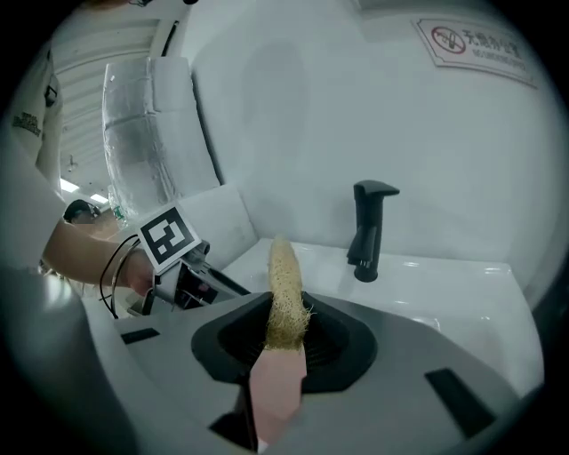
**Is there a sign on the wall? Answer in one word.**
Yes

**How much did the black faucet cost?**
The photo can't show what the faucet cost, so I can't tell.

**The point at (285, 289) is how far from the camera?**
0.096m

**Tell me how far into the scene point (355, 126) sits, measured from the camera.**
0.197m

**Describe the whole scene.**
A gripper holding a tan, bristly, brush-like object with a pink base reaches toward a white sink with a black faucet. On the left, a person's arm is near another device bearing a black-and-white square marker. A sign with a no-smoking symbol is on the pale wall at the upper right.

